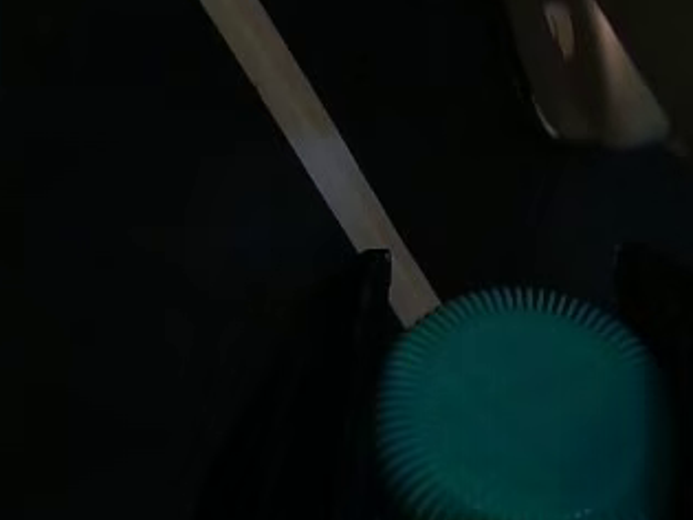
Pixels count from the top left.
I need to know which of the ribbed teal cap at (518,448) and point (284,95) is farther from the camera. Of the pair the ribbed teal cap at (518,448) and point (284,95), the one farther out is point (284,95).
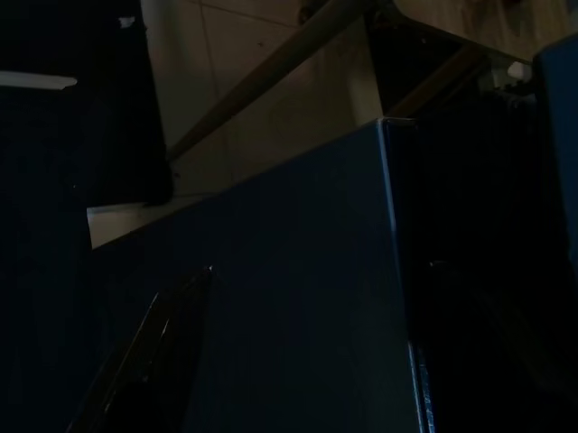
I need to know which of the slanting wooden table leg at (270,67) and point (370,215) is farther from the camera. Of the pair the slanting wooden table leg at (270,67) and point (370,215), the one farther out is the slanting wooden table leg at (270,67).
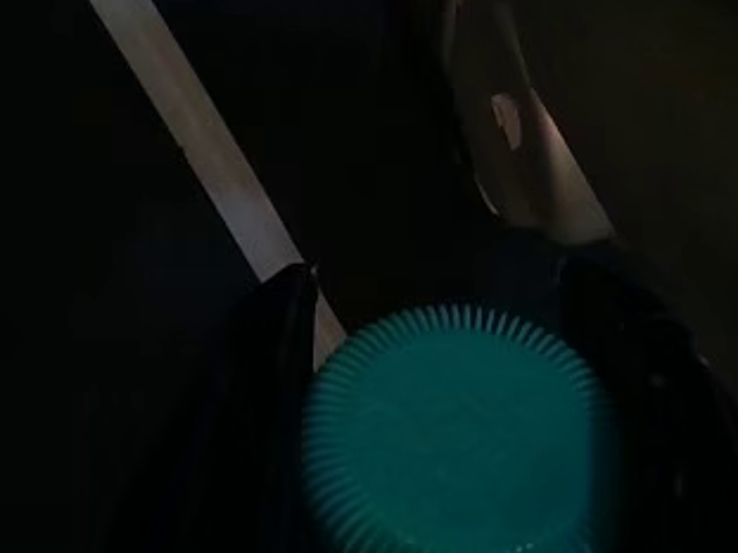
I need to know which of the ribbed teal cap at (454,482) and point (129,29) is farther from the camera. Of the pair the ribbed teal cap at (454,482) and point (129,29), the one farther out is point (129,29).
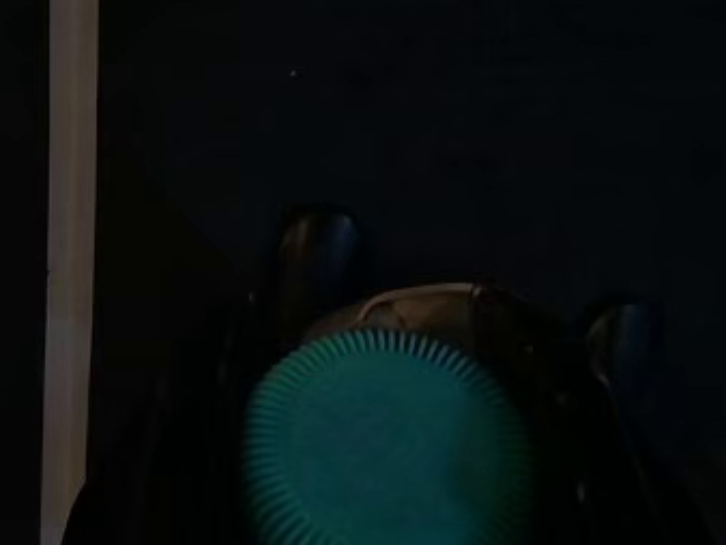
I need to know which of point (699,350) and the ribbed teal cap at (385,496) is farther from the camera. Of the pair point (699,350) and the ribbed teal cap at (385,496), the one farther out is point (699,350).
